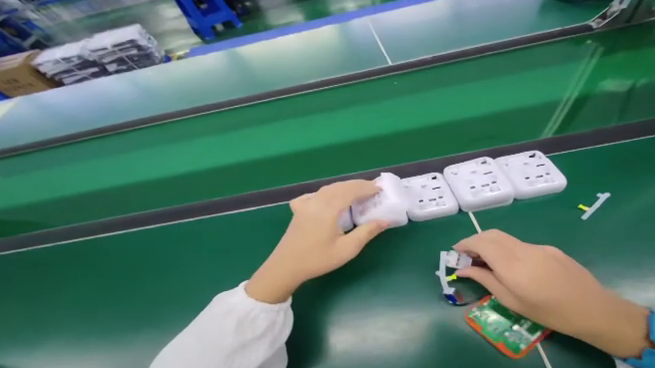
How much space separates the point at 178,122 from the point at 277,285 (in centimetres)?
53.7

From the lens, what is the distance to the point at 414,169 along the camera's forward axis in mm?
420

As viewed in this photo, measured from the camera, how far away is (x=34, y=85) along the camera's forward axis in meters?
2.678

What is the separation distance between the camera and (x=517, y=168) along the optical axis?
14.29 inches

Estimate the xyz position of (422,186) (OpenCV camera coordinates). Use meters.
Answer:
(0.123, 0.006, 0.391)

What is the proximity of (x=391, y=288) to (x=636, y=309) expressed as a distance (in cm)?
23.2

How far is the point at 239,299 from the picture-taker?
11.01 inches

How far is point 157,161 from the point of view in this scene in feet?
2.278

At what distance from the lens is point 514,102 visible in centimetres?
70.9

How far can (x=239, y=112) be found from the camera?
64.2cm

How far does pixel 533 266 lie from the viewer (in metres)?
0.231

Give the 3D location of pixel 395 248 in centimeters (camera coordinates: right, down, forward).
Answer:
(8.7, 10.7, 38.3)

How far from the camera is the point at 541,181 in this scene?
1.137 feet

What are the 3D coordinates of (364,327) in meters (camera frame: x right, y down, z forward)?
(0.046, 0.230, 0.366)

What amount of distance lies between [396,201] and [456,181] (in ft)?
0.357
